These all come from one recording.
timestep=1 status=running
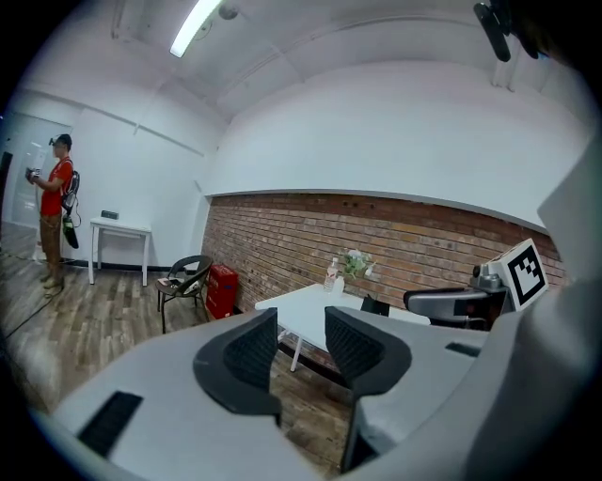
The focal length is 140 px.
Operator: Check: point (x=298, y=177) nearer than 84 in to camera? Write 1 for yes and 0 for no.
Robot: 1
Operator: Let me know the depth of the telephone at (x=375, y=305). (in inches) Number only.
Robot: 21.2
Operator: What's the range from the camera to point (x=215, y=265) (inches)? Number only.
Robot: 60.3
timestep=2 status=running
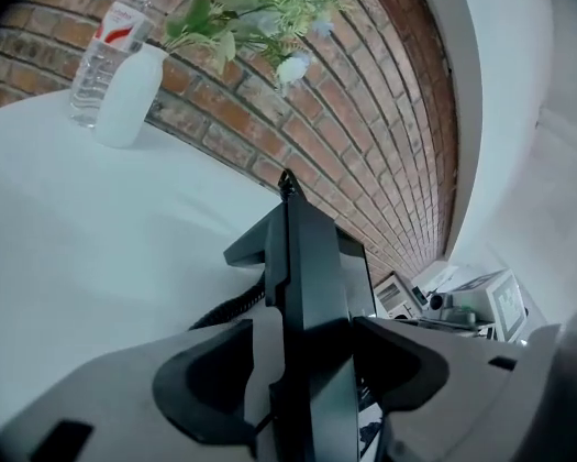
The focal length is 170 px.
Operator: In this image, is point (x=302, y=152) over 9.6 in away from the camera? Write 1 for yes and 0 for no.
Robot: 1
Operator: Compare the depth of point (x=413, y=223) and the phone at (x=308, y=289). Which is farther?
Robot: point (x=413, y=223)
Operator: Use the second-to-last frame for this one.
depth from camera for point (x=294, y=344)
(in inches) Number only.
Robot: 40.7
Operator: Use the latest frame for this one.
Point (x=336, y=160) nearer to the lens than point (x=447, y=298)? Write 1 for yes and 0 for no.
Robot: 0
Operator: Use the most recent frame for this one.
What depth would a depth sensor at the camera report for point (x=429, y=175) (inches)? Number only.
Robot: 23.8
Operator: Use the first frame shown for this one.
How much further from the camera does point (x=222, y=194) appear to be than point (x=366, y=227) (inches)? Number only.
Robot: 37.9
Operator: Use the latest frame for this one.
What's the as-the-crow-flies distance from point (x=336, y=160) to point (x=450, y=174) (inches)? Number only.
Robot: 30.8
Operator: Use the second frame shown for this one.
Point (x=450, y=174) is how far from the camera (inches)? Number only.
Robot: 25.7
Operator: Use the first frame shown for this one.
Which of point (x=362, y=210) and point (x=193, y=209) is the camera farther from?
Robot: point (x=193, y=209)
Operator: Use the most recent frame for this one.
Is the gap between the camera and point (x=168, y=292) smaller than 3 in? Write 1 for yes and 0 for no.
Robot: 0
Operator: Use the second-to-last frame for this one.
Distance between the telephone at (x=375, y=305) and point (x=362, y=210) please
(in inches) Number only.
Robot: 25.7
